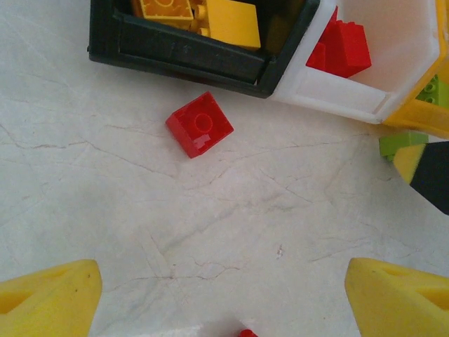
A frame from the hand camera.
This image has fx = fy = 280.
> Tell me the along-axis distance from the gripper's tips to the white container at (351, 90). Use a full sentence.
In the pointing direction, the distance still to close between the jaws and the white container at (351, 90) is 15.4 centimetres.
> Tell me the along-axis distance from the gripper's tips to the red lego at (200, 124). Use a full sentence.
In the pointing direction, the distance still to close between the jaws and the red lego at (200, 124) is 10.9 centimetres.
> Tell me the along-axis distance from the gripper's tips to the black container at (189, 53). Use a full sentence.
In the pointing direction, the distance still to close between the jaws and the black container at (189, 53) is 10.9 centimetres.
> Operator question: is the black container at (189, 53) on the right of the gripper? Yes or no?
no
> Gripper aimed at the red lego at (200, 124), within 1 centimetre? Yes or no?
no
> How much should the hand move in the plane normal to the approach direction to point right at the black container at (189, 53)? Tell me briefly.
You'd move 1.9 centimetres to the left and 6.3 centimetres up.
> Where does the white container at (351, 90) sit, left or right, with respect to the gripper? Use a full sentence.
To bring the tool in line with the white container at (351, 90), nudge it right.
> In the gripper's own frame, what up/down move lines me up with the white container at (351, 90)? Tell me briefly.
Go 3.3 centimetres up.
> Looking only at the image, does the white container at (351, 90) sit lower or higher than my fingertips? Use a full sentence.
The white container at (351, 90) is higher in the image.
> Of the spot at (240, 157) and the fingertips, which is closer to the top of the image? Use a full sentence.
The spot at (240, 157) is nearer the top of the image than the fingertips.
